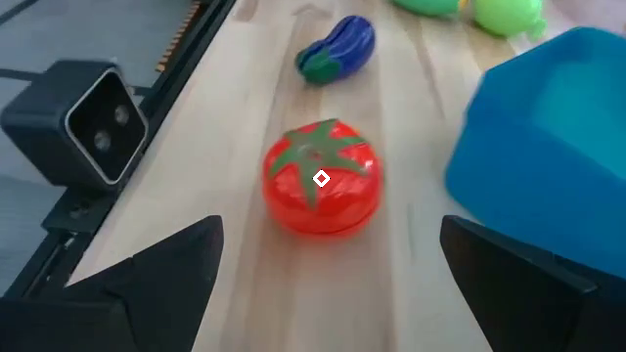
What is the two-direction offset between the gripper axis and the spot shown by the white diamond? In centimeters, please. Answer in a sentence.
0.6 centimetres left and 1.0 centimetres up should do it.
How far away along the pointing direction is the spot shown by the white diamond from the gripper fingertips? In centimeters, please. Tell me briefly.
About 2.2 centimetres along the axis.
